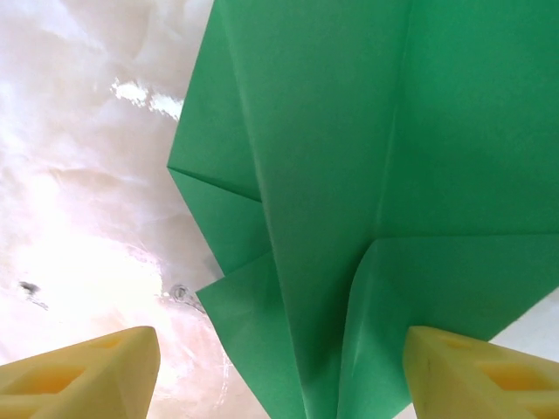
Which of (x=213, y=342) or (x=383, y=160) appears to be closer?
(x=383, y=160)

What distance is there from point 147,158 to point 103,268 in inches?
1.58

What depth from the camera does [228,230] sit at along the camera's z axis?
10.7 centimetres

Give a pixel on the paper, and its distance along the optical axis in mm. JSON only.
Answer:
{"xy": [349, 175], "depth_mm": 88}

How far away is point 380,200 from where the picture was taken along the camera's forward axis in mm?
99

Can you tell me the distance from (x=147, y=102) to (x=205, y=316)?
7.1 cm

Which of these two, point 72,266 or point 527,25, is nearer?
point 527,25

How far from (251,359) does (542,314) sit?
3.89 inches

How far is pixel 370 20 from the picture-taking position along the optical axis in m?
0.077

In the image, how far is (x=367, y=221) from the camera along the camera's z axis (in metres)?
0.098

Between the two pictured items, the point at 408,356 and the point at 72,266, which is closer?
the point at 408,356

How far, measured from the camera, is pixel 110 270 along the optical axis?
4.43 inches

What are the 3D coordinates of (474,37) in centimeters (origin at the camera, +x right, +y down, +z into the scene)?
(4.7, -4.3, 8.2)

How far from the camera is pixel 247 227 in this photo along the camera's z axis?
106 millimetres

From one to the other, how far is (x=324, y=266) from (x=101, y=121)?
0.255ft

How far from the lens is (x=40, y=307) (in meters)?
0.116

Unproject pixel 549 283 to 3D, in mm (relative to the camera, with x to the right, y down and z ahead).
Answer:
(64, 17, 81)

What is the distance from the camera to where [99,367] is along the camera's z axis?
68 mm
